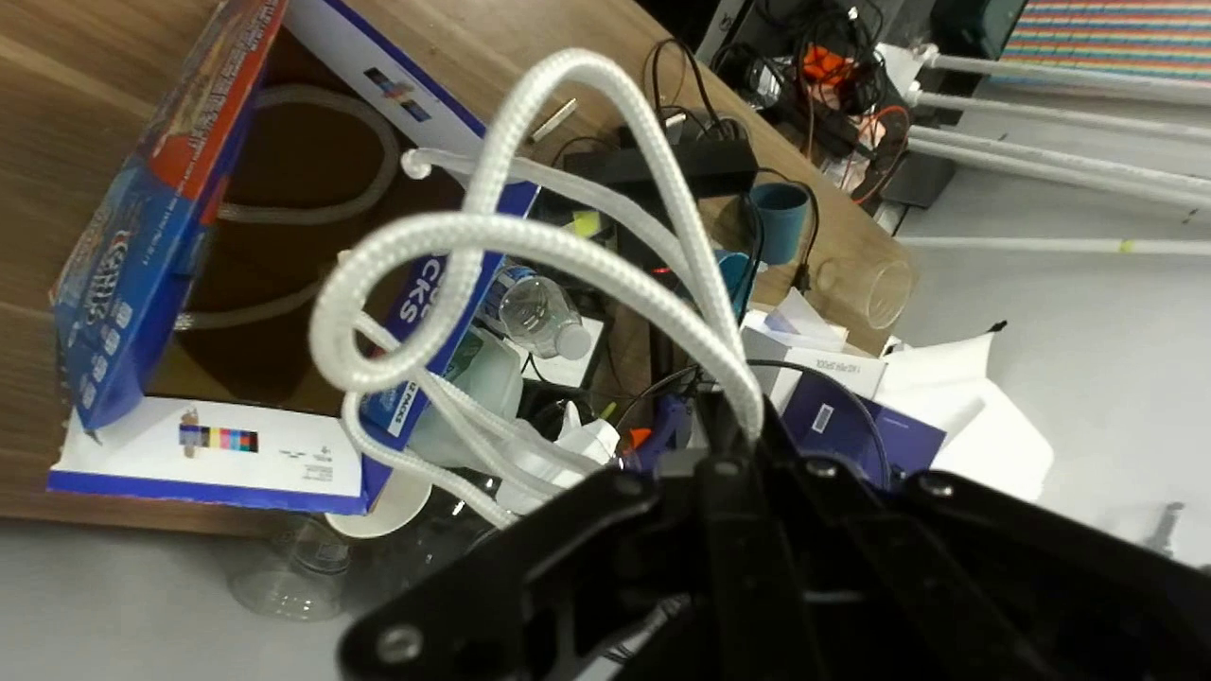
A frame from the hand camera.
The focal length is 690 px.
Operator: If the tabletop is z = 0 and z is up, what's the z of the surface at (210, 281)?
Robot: It's 0 centimeters up.
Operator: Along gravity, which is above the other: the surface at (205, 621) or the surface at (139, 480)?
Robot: The surface at (139, 480) is higher.
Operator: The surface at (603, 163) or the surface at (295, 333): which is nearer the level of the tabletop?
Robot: It's the surface at (295, 333).
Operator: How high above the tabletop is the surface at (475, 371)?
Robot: It's 10 centimeters up.
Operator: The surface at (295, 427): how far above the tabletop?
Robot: Its height is 17 centimeters.
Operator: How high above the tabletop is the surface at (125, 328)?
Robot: Its height is 22 centimeters.
